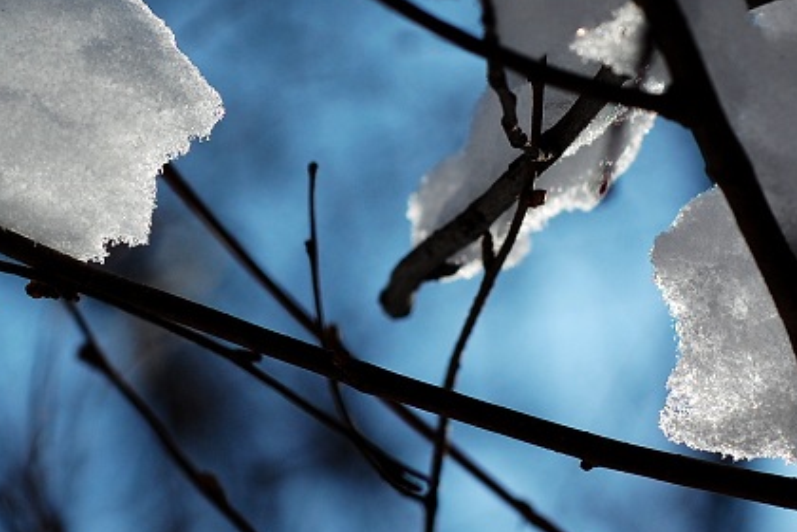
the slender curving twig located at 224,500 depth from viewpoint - 19.5 inches
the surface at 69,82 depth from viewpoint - 14.7 inches
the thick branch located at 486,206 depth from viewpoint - 15.6 inches
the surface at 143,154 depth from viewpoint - 14.7 inches
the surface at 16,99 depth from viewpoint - 14.7 inches
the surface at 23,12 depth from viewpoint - 14.5 inches
